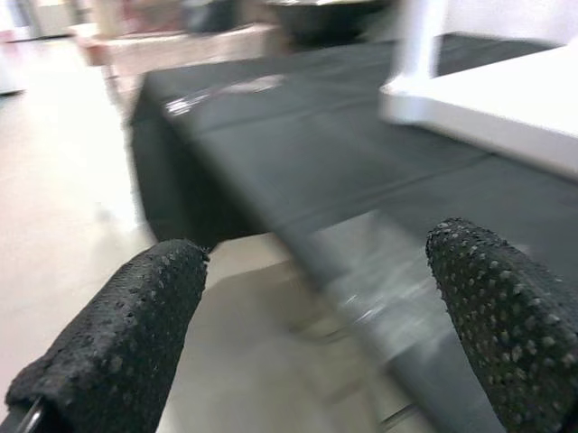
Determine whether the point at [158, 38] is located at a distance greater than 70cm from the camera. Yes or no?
Yes.
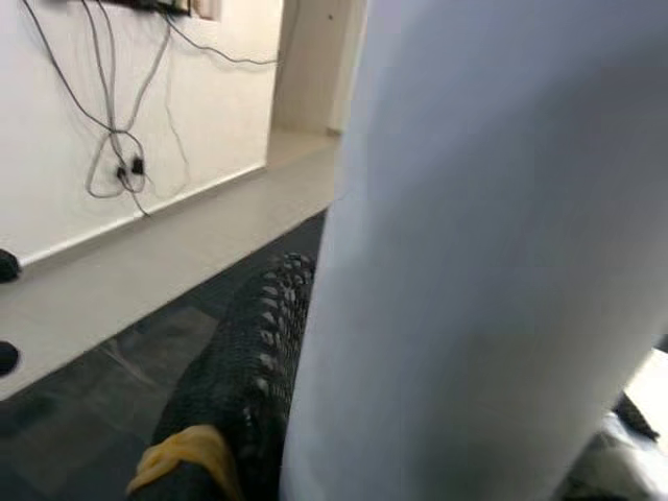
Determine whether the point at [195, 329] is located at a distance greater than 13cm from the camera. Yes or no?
Yes.
